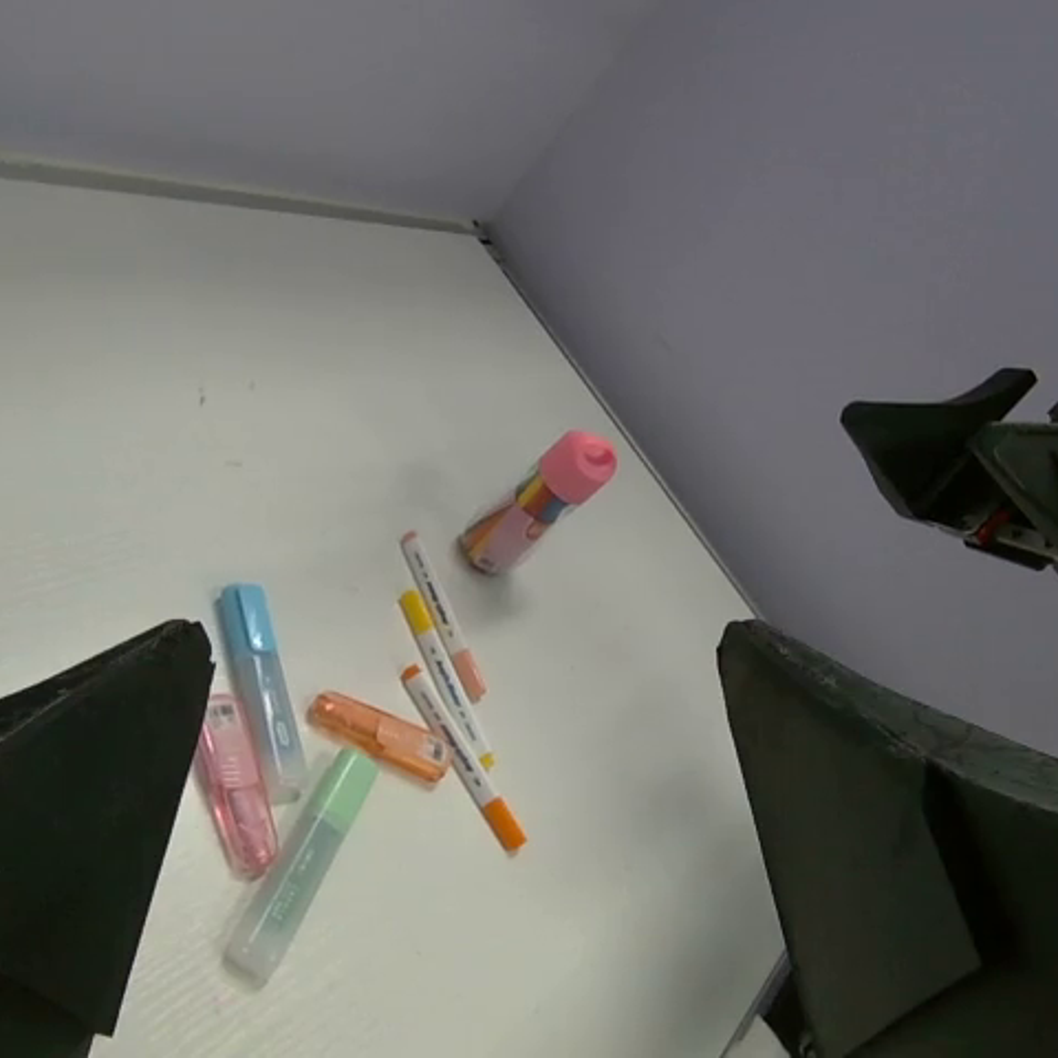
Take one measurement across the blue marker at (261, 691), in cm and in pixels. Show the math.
True size ≈ 11.7 cm
Edge pixels: (236, 584), (288, 800)
Size in pixels = √((288 − 236)² + (800 − 584)²) = 222 px
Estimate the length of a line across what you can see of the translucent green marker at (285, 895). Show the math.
True size ≈ 11.6 cm
Edge pixels: (243, 971), (363, 755)
Size in pixels = √((363 − 243)² + (971 − 755)²) = 247 px
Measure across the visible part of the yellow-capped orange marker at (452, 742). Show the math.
True size ≈ 12.2 cm
Edge pixels: (407, 668), (518, 848)
Size in pixels = √((518 − 407)² + (848 − 668)²) = 211 px
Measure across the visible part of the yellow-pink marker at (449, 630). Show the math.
True size ≈ 12.2 cm
Edge pixels: (407, 535), (479, 698)
Size in pixels = √((479 − 407)² + (698 − 535)²) = 178 px
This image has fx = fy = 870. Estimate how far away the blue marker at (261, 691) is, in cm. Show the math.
Distance = focal length × true size ÷ size in pixels = 870 × 11.7 ÷ 222 = 45.9 cm
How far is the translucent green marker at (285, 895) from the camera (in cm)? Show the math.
Distance = focal length × true size ÷ size in pixels = 870 × 11.6 ÷ 247 = 40.9 cm
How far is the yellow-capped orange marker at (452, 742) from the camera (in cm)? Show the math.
Distance = focal length × true size ÷ size in pixels = 870 × 12.2 ÷ 211 = 50.3 cm
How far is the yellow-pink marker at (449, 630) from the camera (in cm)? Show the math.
Distance = focal length × true size ÷ size in pixels = 870 × 12.2 ÷ 178 = 59.6 cm
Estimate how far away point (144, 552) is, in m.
0.46
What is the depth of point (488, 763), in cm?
51.5
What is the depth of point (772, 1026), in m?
0.54
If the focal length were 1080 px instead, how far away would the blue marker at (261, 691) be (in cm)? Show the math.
Distance = focal length × true size ÷ size in pixels = 1080 × 11.7 ÷ 222 = 56.9 cm
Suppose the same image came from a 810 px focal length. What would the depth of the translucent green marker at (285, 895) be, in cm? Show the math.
Distance = focal length × true size ÷ size in pixels = 810 × 11.6 ÷ 247 = 38.0 cm
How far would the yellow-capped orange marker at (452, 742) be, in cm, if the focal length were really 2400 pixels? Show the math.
Distance = focal length × true size ÷ size in pixels = 2400 × 12.2 ÷ 211 = 138.8 cm
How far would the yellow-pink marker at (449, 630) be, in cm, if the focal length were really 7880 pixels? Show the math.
Distance = focal length × true size ÷ size in pixels = 7880 × 12.2 ÷ 178 = 540.1 cm
